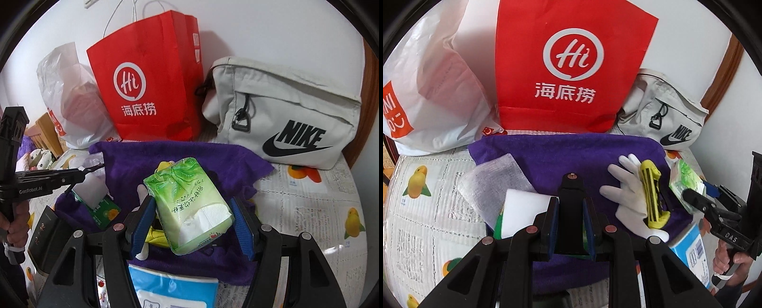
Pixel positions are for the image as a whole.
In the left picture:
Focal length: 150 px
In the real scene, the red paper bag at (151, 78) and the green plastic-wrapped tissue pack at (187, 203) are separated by 226 mm, point to point.
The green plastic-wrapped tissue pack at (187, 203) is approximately 51 mm in width.
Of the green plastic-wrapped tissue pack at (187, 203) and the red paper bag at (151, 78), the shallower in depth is the green plastic-wrapped tissue pack.
